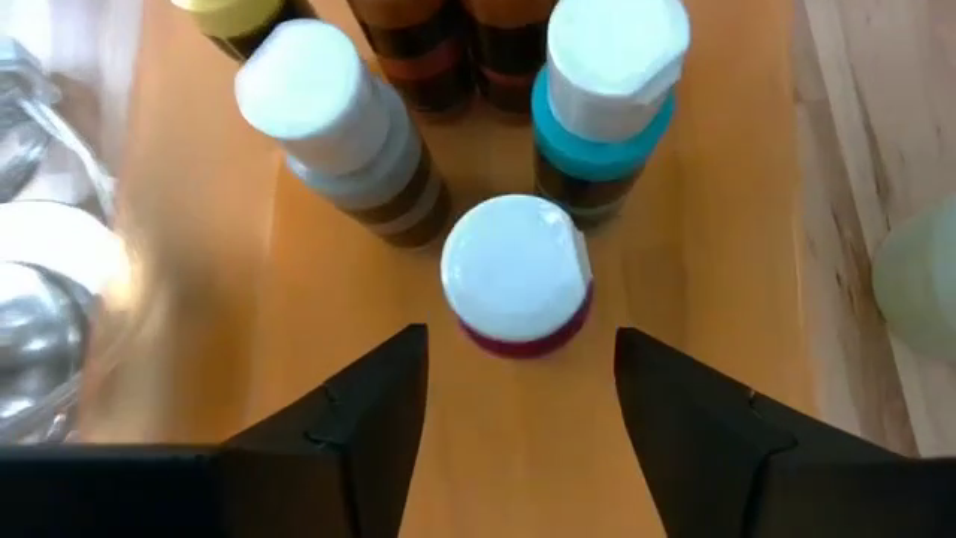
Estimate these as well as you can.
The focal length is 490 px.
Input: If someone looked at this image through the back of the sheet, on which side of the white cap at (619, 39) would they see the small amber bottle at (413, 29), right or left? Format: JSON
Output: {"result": "right"}
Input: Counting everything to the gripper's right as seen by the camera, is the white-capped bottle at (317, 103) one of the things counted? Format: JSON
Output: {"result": "no"}
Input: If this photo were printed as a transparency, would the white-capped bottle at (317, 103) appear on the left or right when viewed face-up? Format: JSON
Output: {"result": "left"}
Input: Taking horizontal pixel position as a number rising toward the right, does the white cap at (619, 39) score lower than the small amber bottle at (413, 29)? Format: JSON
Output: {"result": "no"}
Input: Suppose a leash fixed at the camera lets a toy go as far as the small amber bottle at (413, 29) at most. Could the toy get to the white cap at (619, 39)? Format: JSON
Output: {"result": "yes"}
